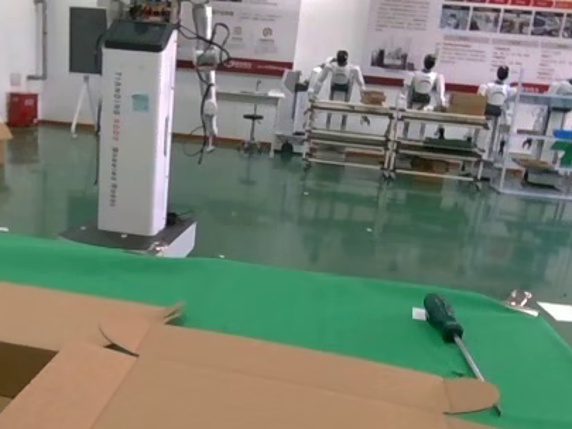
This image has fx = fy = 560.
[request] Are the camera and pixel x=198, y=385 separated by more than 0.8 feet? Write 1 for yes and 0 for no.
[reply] 1
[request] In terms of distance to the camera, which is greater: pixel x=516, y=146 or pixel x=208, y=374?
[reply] pixel x=516, y=146
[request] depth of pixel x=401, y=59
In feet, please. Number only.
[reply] 22.1
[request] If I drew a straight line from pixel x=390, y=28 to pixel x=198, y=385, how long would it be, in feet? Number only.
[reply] 22.4
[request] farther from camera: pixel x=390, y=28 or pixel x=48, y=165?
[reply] pixel x=390, y=28
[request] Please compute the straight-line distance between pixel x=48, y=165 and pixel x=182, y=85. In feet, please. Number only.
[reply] 5.6
